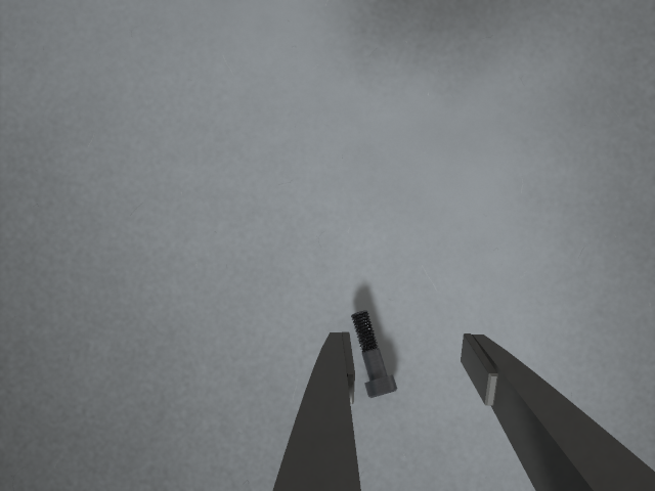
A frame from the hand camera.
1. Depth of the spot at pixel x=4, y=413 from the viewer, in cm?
23.0 centimeters
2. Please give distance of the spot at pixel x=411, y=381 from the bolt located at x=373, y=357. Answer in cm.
2.8 centimeters
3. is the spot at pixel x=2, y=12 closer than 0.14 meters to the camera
No
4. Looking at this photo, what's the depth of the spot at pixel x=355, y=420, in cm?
24.4 centimeters
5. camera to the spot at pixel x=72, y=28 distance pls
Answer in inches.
12.2 inches
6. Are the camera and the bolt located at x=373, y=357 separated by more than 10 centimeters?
Yes
